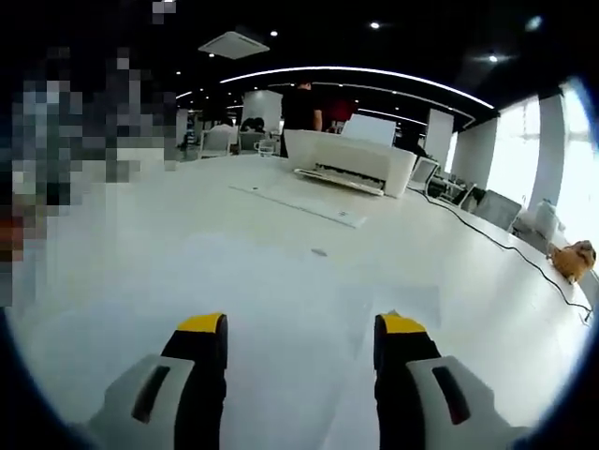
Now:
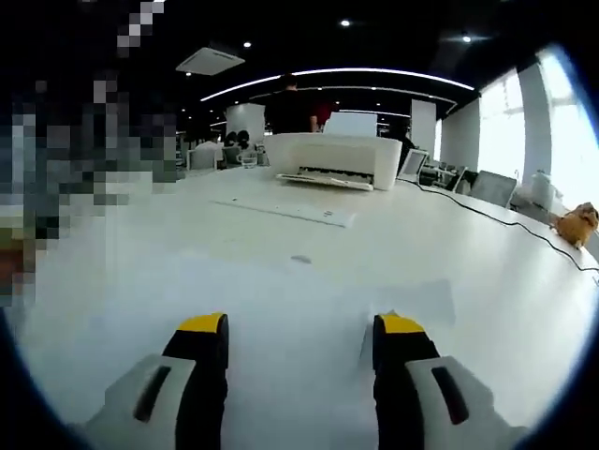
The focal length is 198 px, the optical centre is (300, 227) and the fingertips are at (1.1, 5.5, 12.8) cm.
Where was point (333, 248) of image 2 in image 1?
[342, 247]
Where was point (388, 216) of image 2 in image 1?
[394, 223]
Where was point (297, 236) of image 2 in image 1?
[310, 231]
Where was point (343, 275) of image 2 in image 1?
[349, 272]
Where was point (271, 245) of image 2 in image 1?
[287, 237]
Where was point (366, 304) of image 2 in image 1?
[367, 301]
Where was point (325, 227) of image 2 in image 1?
[337, 225]
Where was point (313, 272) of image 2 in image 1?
[323, 266]
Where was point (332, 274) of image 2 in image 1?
[340, 270]
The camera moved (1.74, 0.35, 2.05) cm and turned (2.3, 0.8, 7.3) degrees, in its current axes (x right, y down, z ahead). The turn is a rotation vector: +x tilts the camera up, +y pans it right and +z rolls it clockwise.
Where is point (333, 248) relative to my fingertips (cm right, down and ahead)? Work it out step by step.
Same point in image 1: (342, 247)
Lens distortion: small
With the camera's turn undone = (342, 247) rotated by (-2.3, -0.8, -7.3) degrees = (342, 250)
Shift in x = 342 - 333 = 9 px, too small to triangulate
Depth ≈ 21.8 cm
Right of the camera = (x - centre x) * depth / focal length = (333 - 300) * 21.8 / 198 = 3.6 cm
Down from the camera = (y - centre y) * depth / focal length = (248 - 227) * 21.8 / 198 = 2.3 cm
From the fingertips = (right, down, depth) - fingertips = (3.6, 2.3, 21.8) - (1.1, 5.5, 12.8) = (2.5, -3.2, 9.0) cm
Is that point where the fingertips would close? no
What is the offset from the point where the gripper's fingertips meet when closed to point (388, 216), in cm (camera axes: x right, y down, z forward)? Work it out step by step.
Same point in image 1: (394, 223)
Lens distortion: small
With the camera's turn undone = (394, 223) rotated by (-2.3, -0.8, -7.3) degrees = (390, 219)
Shift in y = 219 - 216 = 3 px, too small to triangulate
Depth ≈ 32.3 cm
Right of the camera ≈ 15.6 cm
Down from the camera ≈ -2.1 cm
From the fingertips = (right, down, depth) - fingertips = (15.6, -2.1, 32.3) - (1.1, 5.5, 12.8) = (14.5, -7.6, 19.5) cm
Is that point where the fingertips would close? no
